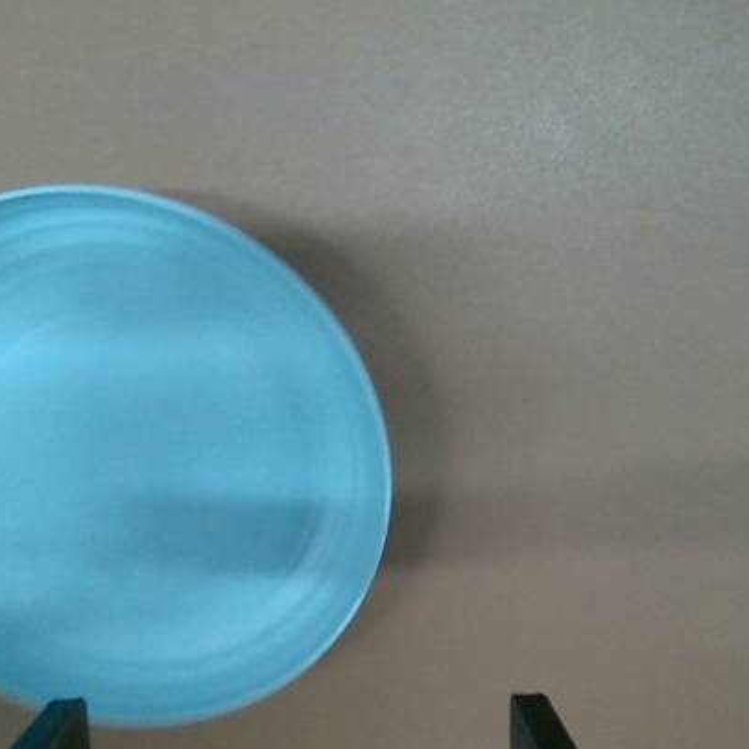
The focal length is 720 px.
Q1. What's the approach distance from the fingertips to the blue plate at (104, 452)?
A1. 4.5 inches

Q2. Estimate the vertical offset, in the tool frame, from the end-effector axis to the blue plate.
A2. 1.7 inches up

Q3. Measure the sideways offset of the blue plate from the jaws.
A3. 3.2 inches to the left

